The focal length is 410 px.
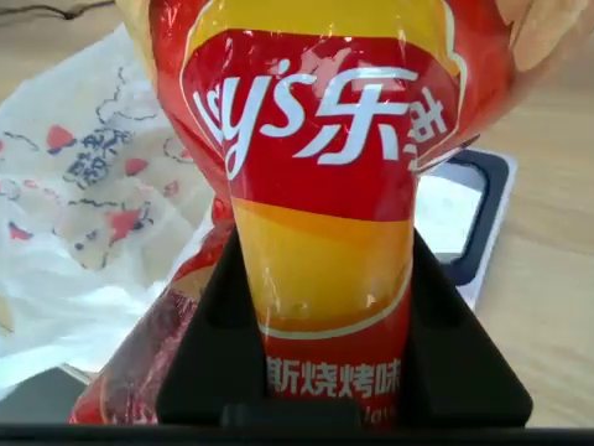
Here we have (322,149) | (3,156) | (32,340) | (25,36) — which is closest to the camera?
(322,149)

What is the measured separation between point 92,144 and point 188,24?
1.238ft

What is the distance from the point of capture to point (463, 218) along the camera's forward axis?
0.786 ft

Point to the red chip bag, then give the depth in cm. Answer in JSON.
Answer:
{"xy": [328, 186], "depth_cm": 6.3}

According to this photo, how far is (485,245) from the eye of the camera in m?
0.227

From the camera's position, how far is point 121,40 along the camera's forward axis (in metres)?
0.370

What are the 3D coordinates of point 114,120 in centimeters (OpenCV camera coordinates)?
(-18.5, -10.3, 40.2)

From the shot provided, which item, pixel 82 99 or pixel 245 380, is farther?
pixel 82 99

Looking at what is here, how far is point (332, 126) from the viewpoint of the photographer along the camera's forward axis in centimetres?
6.2

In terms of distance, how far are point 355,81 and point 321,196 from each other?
0.060ft

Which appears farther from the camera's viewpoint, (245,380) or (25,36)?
(25,36)

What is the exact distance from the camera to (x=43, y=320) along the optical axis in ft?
0.728

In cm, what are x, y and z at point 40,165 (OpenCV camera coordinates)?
(-23.7, -5.3, 36.3)

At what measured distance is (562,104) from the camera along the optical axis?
1.088 ft

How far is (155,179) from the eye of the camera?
1.331ft

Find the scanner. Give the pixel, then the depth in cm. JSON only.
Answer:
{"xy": [459, 212], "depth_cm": 24.2}

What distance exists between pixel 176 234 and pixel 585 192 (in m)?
0.327

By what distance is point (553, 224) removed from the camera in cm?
28.6

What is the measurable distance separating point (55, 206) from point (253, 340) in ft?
1.231
